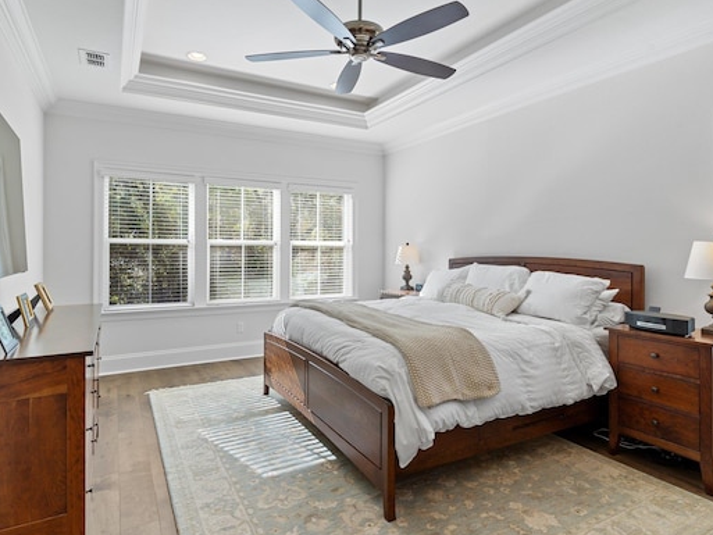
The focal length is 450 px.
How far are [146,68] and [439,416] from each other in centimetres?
393

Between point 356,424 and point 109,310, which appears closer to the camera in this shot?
point 356,424

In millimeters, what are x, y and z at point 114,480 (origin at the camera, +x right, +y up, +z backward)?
(-1373, -1204, -2570)

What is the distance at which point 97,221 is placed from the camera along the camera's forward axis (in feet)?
15.0

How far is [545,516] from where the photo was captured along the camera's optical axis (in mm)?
2210

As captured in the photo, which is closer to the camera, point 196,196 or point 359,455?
point 359,455

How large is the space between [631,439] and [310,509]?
2.22 m

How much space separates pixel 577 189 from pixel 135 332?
4533mm

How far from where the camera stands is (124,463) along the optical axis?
277 centimetres

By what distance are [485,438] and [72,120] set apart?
15.5ft

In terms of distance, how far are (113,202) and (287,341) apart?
2711 millimetres

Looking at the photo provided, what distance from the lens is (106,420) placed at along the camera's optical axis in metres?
3.43

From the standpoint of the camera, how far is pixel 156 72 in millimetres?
4112

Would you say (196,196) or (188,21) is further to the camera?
(196,196)

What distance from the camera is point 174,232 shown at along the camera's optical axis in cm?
500

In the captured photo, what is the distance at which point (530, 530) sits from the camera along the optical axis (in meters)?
2.10

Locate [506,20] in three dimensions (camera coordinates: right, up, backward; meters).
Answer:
(1.09, 1.80, -3.24)

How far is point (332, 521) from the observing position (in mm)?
2172

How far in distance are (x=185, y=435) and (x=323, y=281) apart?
3.14 meters

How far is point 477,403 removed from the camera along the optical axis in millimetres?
2420

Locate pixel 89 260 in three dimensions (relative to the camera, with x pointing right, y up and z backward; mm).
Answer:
(-2723, 74, -4568)

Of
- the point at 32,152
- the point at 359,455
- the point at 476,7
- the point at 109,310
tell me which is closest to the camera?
the point at 359,455

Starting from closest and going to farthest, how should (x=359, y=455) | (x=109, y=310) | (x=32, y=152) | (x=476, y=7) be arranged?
1. (x=359, y=455)
2. (x=476, y=7)
3. (x=32, y=152)
4. (x=109, y=310)
